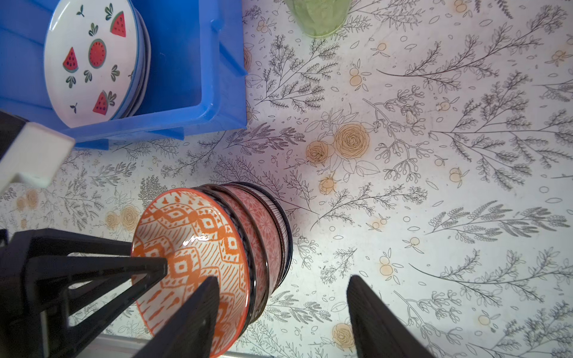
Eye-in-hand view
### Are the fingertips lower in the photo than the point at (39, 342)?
No.

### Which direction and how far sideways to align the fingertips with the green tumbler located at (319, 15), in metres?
0.039 metres right, approximately.

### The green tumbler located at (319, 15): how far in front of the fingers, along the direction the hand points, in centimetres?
18.3 centimetres more.

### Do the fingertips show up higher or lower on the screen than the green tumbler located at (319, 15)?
The fingertips are lower in the picture.

